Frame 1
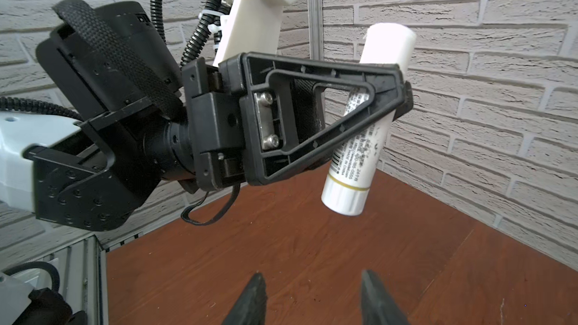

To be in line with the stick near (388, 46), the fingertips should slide 3.7 centimetres right.
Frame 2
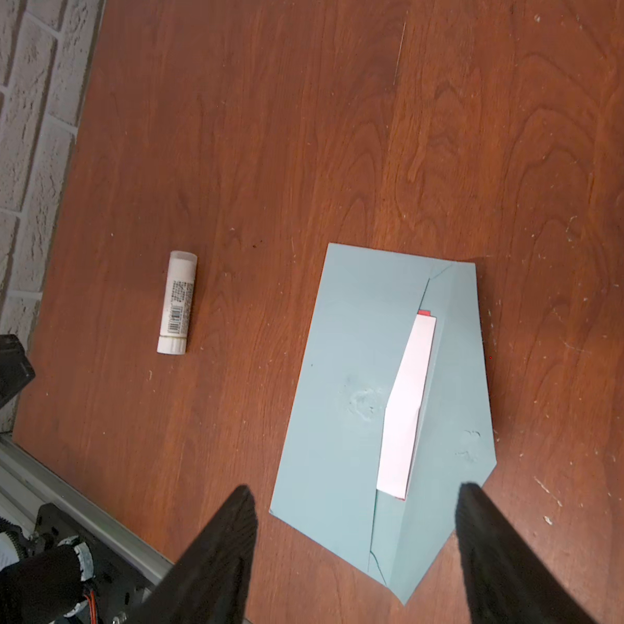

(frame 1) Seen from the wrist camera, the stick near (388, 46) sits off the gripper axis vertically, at 7.7 centimetres up.
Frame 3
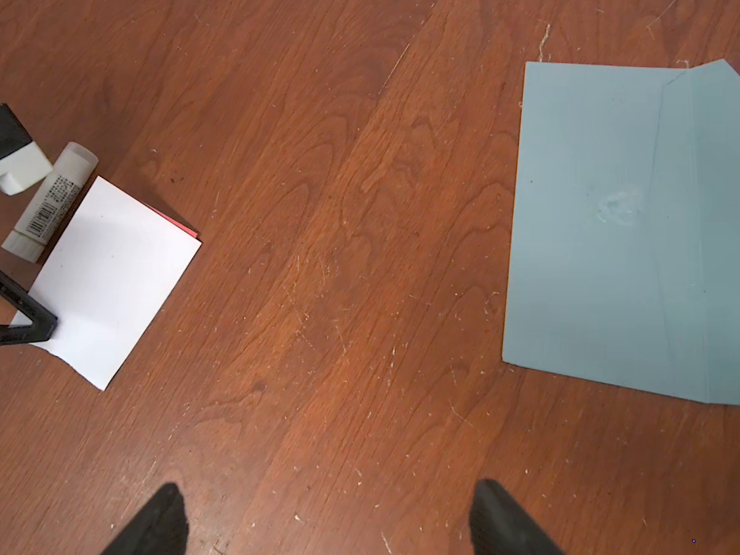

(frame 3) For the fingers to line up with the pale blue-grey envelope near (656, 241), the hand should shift 21.5 centimetres right.
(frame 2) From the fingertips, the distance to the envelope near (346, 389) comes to 18.5 centimetres.
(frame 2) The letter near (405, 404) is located 16.7 centimetres from the end effector's fingertips.
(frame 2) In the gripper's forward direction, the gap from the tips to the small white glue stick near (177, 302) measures 25.5 centimetres.
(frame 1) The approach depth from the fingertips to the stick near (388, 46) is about 5.8 centimetres.
